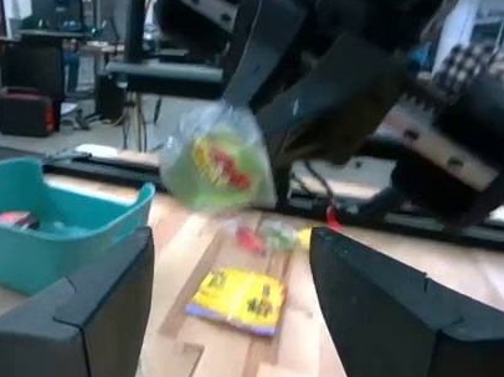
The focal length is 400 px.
Image vertical correction to aim the fingers at the yellow packet at pixel (238, 298): down
range to the yellow packet at pixel (238, 298): 36.8 cm
the yellow packet at pixel (238, 298) lateral displacement relative to the gripper: 2.7 cm to the right
